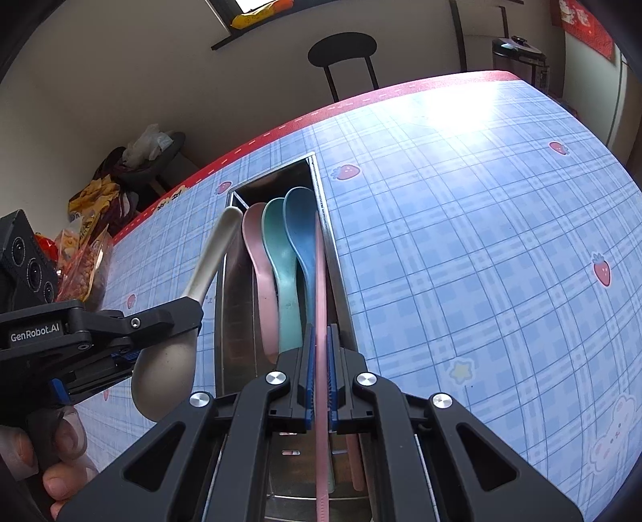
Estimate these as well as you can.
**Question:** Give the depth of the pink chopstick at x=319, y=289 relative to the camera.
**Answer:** 5.6 inches

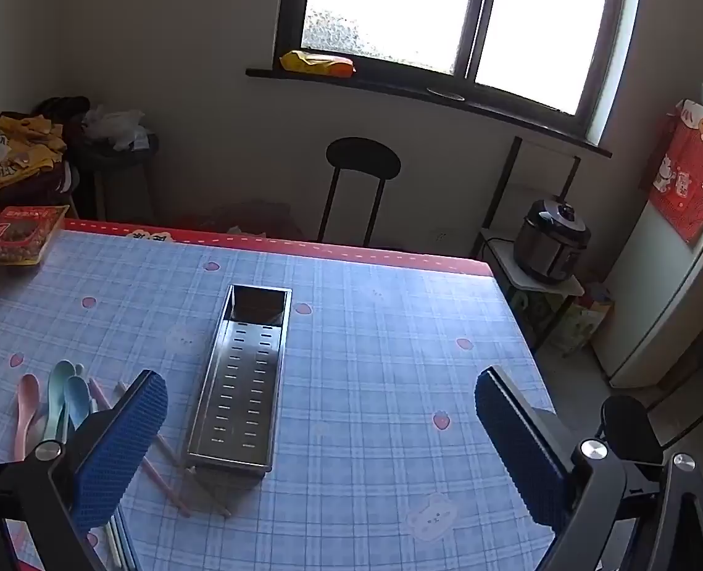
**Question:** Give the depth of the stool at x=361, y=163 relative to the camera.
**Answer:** 47.3 inches

